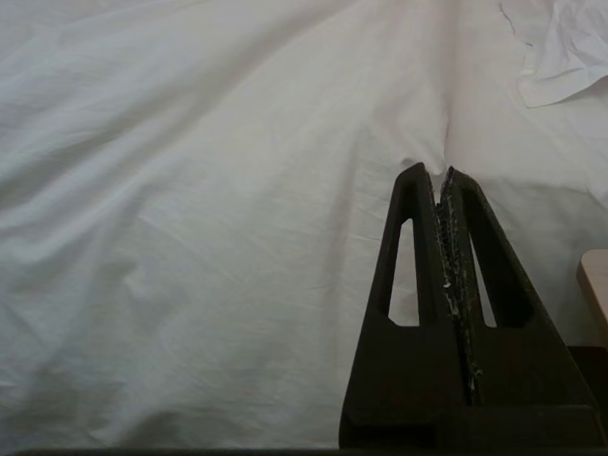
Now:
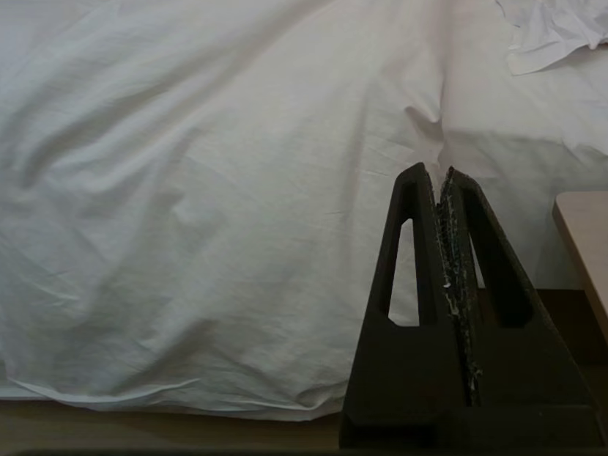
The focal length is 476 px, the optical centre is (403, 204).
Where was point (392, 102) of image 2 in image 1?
[386, 152]
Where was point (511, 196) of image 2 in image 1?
[527, 250]
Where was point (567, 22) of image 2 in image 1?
[590, 45]
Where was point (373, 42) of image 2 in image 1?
[363, 76]
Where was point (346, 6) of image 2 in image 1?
[333, 31]
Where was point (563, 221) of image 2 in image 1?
[590, 286]
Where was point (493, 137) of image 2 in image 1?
[506, 184]
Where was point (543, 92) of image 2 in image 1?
[563, 128]
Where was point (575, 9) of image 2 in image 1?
[599, 30]
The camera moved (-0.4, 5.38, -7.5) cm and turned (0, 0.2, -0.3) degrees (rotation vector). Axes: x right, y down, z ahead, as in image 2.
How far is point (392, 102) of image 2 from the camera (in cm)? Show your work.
Same point in image 1: (386, 152)
Lens distortion: small
Without the rotation = (386, 152) rotated by (0, -0.2, 0.3) degrees = (385, 152)
Disparity in y = 152 - 102 = 50 px
Pixels from centre = 152 - 204 = -52 px
Depth = (focal length * move down - pixels from centre * move ahead) / disparity = (476 * 5.38 - (-52) * (-7.5)) / 50 = (2560.88 - 390) / 50 = 2170.88 / 50 = 43.4 cm
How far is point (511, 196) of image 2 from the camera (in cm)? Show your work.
Same point in image 1: (527, 250)
Lens distortion: small
Without the rotation = (527, 250) rotated by (0, -0.2, 0.3) degrees = (525, 251)
Disparity in y = 251 - 196 = 55 px
Pixels from centre = 251 - 204 = 47 px
Depth = (focal length * move down - pixels from centre * move ahead) / disparity = (476 * 5.38 - 47 * (-7.5)) / 55 = (2560.88 - (-352.5)) / 55 = 2913.38 / 55 = 53.0 cm
